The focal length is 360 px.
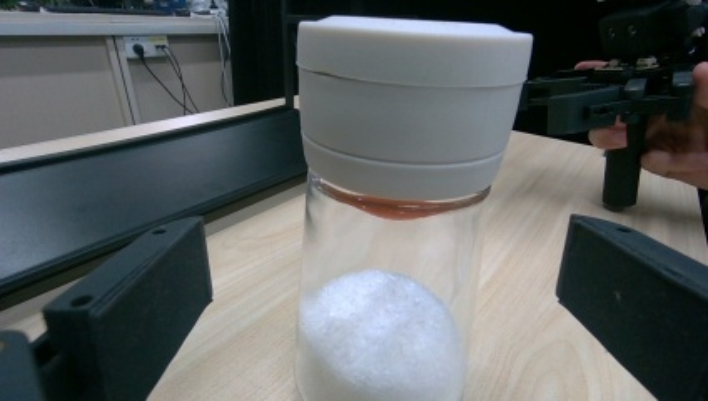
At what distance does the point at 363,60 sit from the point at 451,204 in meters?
0.040

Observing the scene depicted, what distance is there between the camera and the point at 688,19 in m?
0.240

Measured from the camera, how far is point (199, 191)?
0.959ft

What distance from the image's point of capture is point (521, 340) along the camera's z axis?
0.168 m

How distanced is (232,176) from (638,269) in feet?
0.985

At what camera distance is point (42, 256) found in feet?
0.698

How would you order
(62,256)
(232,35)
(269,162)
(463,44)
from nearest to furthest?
1. (463,44)
2. (62,256)
3. (269,162)
4. (232,35)

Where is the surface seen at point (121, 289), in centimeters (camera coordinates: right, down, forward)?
(-3.9, 1.5, 6.1)

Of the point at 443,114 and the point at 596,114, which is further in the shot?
the point at 596,114

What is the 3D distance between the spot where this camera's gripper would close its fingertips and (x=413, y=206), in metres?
0.027

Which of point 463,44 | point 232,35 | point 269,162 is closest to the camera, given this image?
point 463,44

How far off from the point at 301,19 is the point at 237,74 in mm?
1175

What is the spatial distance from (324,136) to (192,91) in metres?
1.803

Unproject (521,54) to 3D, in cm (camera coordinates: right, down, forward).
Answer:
(3.7, -3.2, 7.9)

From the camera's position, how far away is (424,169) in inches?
3.21

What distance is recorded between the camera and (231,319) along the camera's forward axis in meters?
0.174

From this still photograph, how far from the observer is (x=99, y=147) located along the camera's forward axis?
0.364 m

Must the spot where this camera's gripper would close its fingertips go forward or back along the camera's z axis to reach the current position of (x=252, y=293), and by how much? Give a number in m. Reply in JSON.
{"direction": "forward", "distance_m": 0.077}

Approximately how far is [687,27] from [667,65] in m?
0.024

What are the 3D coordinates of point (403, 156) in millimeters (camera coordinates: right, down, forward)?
(11, -10, 80)

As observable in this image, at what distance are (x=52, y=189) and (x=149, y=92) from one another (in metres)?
1.442

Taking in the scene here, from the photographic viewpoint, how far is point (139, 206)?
26.8 cm

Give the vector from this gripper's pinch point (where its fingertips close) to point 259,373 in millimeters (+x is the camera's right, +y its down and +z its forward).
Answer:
(-49, 64, 35)

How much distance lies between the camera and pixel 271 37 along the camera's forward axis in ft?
4.553

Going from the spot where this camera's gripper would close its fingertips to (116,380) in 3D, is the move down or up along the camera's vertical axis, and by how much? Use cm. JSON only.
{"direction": "down", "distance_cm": 2.2}

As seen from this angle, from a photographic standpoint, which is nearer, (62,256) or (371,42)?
(371,42)

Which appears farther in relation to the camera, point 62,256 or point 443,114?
point 62,256
